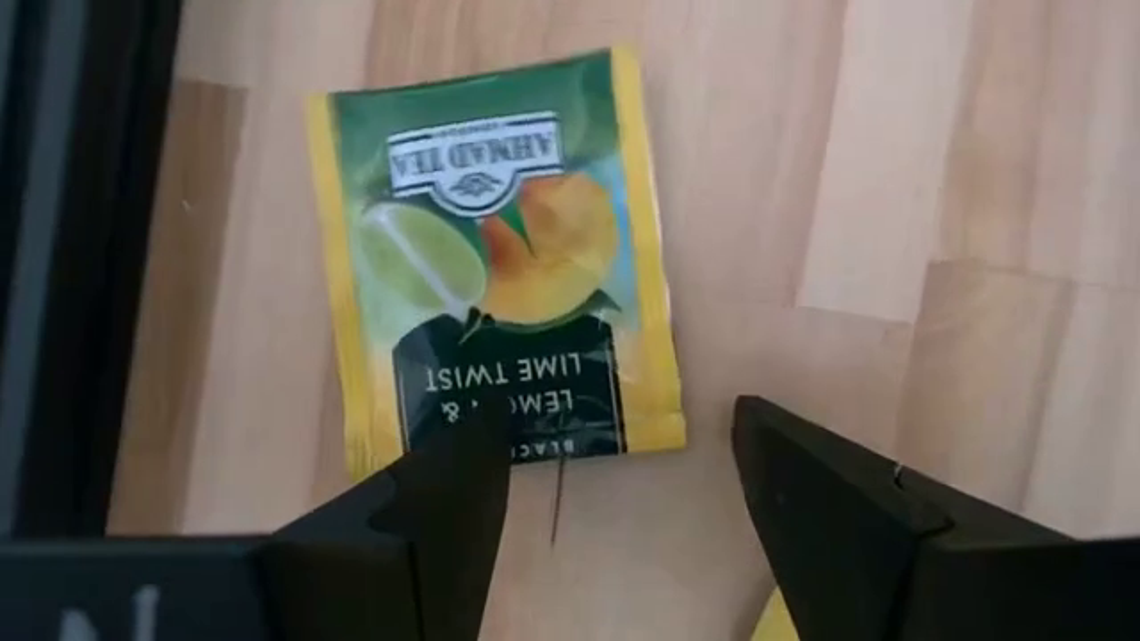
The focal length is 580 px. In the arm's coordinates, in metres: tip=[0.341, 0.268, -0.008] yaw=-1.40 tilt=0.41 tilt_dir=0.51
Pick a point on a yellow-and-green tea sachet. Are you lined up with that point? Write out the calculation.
Yellow-and-green tea sachet: at (508, 267)
Going straight down, the gripper lands at: (628, 426)
Error right in the picture ≈ -0.022 m
Error up in the picture ≈ 0.029 m
Picture right, in the arm's axes = (cos(yaw), sin(yaw)) = (cos(-1.40), sin(-1.40)) = (0.170, -0.985)
Picture up, in the arm's axes = (-sin(yaw), cos(yaw)) = (0.985, 0.170)
Move = error right × picture right + error up × picture up = -0.022 × (0.170, -0.985) + 0.029 × (0.985, 0.170) = (0.025, 0.027) m
Target = tip + move = (0.341, 0.268) + (0.025, 0.027) = (0.366, 0.295) m
Length of the move = √(0.025² + 0.027²) = 0.037 m
Lined up (within 0.02 m)? 0.037 ≥ 0.02, so no
